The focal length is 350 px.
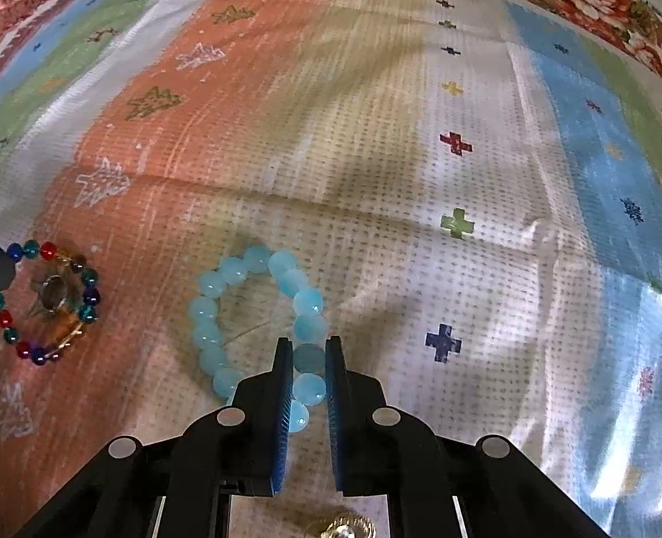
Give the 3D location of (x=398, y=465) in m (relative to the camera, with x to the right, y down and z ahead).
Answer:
(0.014, 0.039, 0.062)

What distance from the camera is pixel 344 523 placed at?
4.26 inches

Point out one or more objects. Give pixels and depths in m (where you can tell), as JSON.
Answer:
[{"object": "pale blue bead bracelet", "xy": [252, 316]}, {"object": "small metal ring", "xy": [55, 290]}, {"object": "gold-coloured ornament", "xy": [340, 534], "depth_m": 0.106}]

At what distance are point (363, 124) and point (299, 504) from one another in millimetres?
188

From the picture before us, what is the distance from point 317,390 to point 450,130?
0.16 metres

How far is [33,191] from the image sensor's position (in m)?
0.16

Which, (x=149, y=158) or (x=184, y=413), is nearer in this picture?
(x=184, y=413)

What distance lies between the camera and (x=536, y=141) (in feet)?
0.63

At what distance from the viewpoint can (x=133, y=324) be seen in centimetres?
13.6

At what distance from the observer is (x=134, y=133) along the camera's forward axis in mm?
181

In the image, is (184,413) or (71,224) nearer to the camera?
(184,413)

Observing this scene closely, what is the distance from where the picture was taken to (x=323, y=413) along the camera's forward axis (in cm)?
12.7

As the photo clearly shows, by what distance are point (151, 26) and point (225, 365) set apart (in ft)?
1.04

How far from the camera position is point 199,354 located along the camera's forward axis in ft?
0.44

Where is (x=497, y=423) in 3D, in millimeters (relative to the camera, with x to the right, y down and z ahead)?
(70, 64, 125)

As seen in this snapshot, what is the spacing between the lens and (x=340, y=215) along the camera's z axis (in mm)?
160

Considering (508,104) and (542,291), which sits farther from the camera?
(508,104)

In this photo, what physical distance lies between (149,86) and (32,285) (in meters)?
0.16
